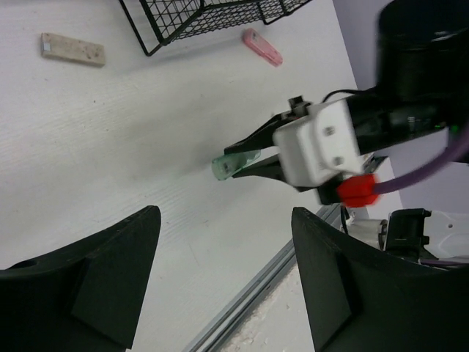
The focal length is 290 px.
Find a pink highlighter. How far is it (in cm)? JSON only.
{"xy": [256, 43], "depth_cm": 44.5}
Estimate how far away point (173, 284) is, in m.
0.337
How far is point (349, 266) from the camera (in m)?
0.077
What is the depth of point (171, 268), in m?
0.338
